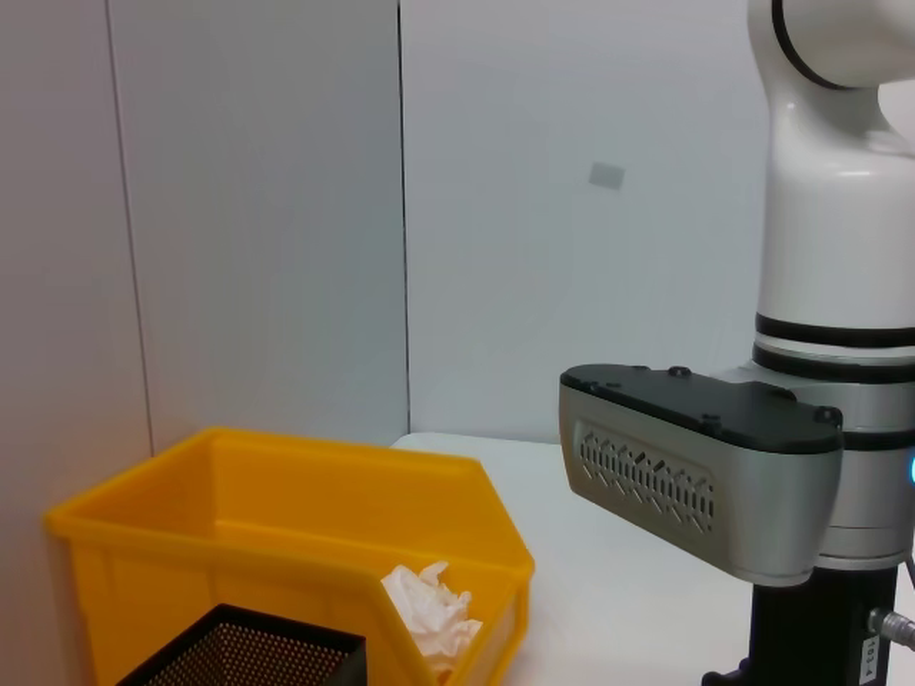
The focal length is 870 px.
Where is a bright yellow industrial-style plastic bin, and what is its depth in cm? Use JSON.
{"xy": [288, 528], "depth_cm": 54.6}
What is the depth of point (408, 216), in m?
0.86
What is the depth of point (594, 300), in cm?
84.0
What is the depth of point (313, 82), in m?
0.67
